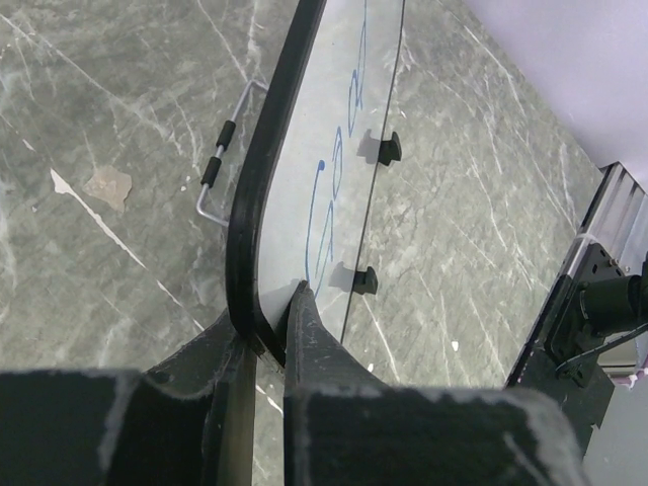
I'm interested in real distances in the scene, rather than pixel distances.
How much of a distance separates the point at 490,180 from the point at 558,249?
0.131 meters

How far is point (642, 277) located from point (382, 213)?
0.968 feet

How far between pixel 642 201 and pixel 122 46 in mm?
769

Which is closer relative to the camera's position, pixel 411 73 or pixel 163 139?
pixel 163 139

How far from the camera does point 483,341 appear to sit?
472mm

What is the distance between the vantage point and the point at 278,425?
13.41 inches

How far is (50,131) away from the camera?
320mm

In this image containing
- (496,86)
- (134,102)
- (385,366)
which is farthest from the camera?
(496,86)

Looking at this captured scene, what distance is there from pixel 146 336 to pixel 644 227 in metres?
0.735

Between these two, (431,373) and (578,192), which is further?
(578,192)

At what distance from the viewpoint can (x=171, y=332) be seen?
0.322 m

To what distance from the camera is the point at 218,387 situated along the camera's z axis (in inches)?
2.77

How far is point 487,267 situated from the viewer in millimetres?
509

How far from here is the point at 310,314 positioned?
11.6cm

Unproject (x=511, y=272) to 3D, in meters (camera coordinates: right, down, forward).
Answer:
(0.219, 0.035, 0.527)

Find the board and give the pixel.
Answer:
(332, 133)

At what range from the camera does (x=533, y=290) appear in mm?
536

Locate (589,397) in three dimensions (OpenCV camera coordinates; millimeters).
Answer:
(306, 178, 521)
